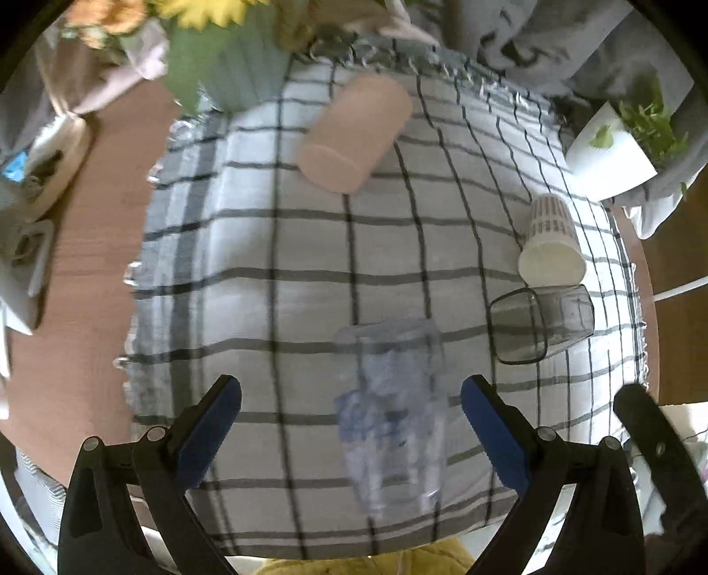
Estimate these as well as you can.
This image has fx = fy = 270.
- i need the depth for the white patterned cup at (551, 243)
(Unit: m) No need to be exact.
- 0.18 m
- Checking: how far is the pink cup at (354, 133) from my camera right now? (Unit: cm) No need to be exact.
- 18 cm
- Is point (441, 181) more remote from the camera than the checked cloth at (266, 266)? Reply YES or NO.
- YES
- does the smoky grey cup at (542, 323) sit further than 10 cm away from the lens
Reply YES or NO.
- YES
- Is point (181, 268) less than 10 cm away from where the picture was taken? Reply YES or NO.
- NO
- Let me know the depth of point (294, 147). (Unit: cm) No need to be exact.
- 23 cm
